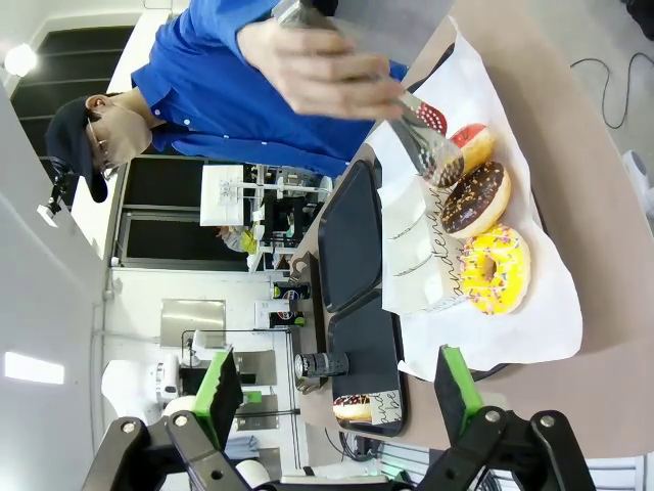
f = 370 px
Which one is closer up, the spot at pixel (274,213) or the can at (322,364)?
The can at (322,364).
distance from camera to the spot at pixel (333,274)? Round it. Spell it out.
Eighty-nine centimetres.
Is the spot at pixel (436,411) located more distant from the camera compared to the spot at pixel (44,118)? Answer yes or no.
No.
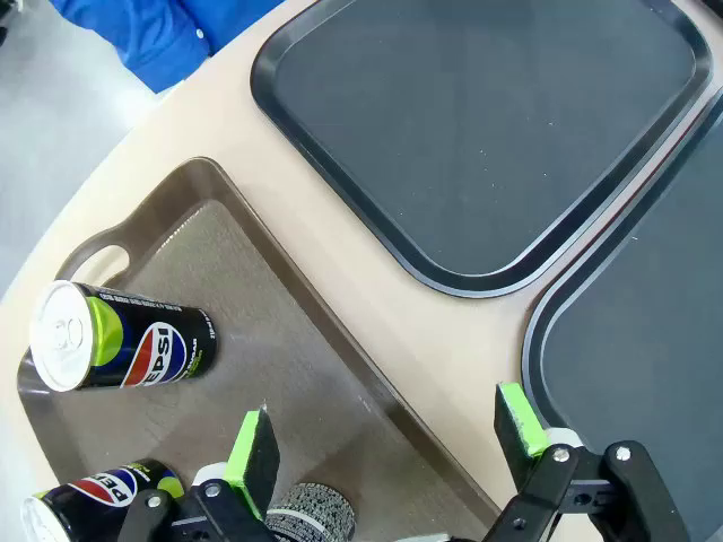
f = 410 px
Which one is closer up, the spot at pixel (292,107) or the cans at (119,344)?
The cans at (119,344).
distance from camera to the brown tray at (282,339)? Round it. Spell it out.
Twenty-five centimetres.
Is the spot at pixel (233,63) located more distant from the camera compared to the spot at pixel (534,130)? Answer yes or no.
Yes.
